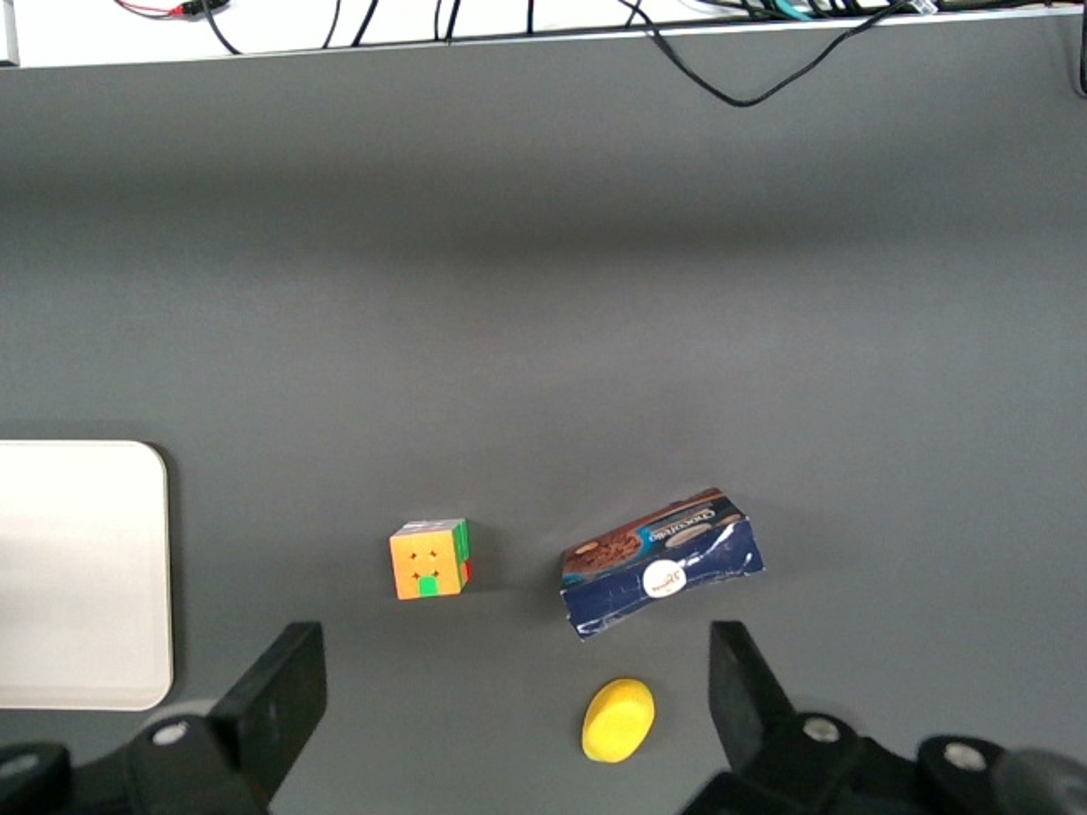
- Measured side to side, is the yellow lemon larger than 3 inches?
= No
